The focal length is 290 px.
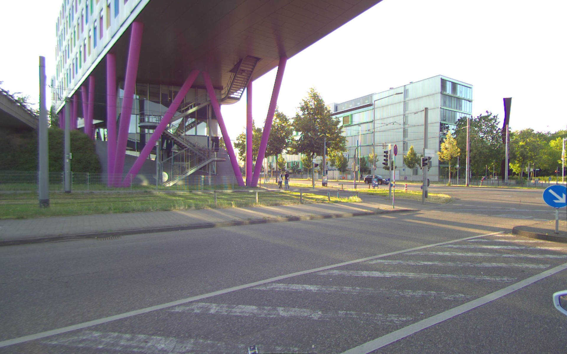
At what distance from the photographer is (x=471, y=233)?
25.5 feet

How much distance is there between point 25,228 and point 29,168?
2557 cm

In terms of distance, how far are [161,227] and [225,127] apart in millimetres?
24948

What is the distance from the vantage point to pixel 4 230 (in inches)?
284

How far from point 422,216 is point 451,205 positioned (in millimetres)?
5911

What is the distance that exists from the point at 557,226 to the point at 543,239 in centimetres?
85

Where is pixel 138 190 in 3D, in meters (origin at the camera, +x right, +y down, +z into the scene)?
(-10.81, 0.78, 21.42)

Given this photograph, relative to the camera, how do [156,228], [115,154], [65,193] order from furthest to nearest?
[115,154] > [65,193] > [156,228]

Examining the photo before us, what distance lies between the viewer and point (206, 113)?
3624 centimetres

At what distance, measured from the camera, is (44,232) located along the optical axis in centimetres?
713

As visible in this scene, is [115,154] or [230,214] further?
[115,154]

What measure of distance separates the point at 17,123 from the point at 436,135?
263 feet

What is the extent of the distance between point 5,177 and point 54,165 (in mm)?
3560

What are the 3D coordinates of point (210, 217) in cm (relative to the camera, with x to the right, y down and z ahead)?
(-258, 125, 991)

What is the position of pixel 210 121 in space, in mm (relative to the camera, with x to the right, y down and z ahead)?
(-9558, -6960, 36737)

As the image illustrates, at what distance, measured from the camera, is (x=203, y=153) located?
3348cm

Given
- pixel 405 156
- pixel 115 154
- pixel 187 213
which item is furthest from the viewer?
pixel 405 156

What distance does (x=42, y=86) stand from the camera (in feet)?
40.6

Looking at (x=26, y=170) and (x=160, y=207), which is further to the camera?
(x=26, y=170)

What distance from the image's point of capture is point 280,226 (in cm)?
893

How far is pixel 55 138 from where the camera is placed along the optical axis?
30836 mm

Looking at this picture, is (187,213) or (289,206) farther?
(289,206)

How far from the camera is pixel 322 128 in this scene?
134 feet
